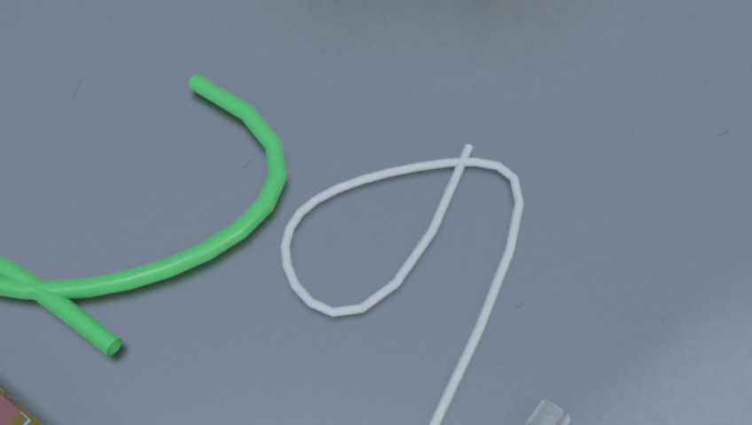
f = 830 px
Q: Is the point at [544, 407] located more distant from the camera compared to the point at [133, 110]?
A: no
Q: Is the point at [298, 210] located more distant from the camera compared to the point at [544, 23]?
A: no
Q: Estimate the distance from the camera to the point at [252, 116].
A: about 0.320 m
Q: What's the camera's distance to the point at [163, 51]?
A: about 0.345 m
